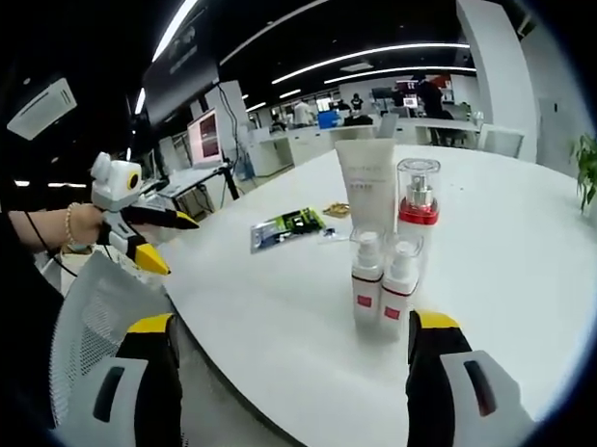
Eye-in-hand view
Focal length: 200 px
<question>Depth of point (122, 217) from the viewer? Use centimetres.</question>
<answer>21</answer>
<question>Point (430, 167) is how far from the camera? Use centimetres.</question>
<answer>14</answer>
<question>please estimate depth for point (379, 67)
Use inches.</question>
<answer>152</answer>
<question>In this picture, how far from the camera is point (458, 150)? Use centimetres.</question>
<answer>72</answer>
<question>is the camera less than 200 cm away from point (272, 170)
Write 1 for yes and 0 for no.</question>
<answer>0</answer>
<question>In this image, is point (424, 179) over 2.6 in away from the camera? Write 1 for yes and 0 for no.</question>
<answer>1</answer>
